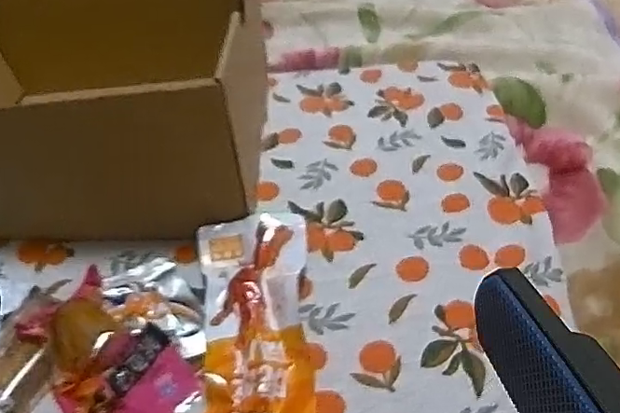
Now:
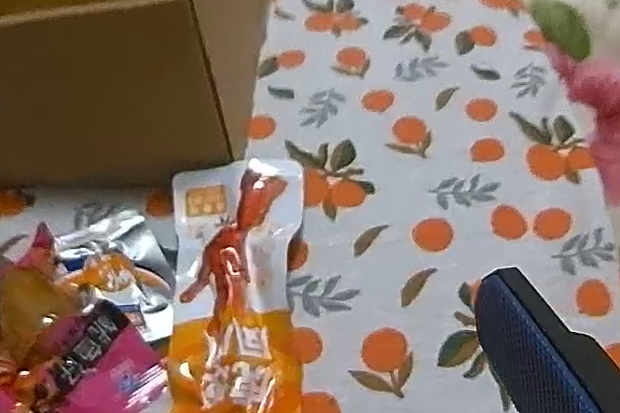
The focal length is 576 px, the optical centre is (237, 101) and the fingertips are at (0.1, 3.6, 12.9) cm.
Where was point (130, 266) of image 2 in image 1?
[165, 301]
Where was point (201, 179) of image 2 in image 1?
[222, 231]
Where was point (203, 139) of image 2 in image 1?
[225, 198]
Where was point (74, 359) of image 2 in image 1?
[126, 370]
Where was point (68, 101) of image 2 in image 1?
[114, 165]
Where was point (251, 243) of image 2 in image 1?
[266, 279]
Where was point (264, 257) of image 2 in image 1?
[278, 288]
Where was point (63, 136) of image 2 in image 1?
[106, 196]
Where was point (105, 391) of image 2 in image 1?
[152, 396]
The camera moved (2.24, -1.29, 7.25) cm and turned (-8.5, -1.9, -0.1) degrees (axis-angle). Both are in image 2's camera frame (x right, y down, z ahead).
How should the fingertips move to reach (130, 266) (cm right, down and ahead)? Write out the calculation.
Match in image 1: (165, 301)
Lens distortion: small
Without the rotation = (165, 301) rotated by (8.5, 1.9, 0.1) degrees = (187, 209)
Shift in x = 187 - 130 = 57 px
Pixels from centre = 187 - 237 = -50 px
Depth = (focal length * move right - pixels from centre * move ahead) / shift = (576 * 2.24 - (-50) * 7.25) / 57 = (1290.24 - (-362.5)) / 57 = 1652.74 / 57 = 29.0 cm
Right of the camera: about -5.6 cm
Down from the camera: about 8.6 cm
From the fingertips = (right, down, depth) - fingertips = (-5.6, 8.6, 29.0) - (0.1, 3.6, 12.9) = (-5.7, 5.0, 16.1) cm
Between the fingers? no
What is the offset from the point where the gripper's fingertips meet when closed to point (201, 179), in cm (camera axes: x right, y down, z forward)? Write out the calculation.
Match in image 1: (222, 231)
Lens distortion: small
Without the rotation = (222, 231) rotated by (8.5, 1.9, 0.1) degrees = (241, 143)
Shift in x = 241 - 201 = 40 px
Pixels from centre = 241 - 237 = 4 px
Depth = (focal length * move right - pixels from centre * move ahead) / shift = (576 * 2.24 - 4 * 7.25) / 40 = (1290.24 - 29) / 40 = 1261.24 / 40 = 31.5 cm
Right of the camera = (x - centre x) * depth / focal length = (201 - 237) * 31.5 / 576 = -2.0 cm
Down from the camera = (y - centre y) * depth / focal length = (179 - 101) * 31.5 / 576 = 4.3 cm
From the fingertips = (right, down, depth) - fingertips = (-2.0, 4.3, 31.5) - (0.1, 3.6, 12.9) = (-2.1, 0.7, 18.6) cm
Between the fingers? no
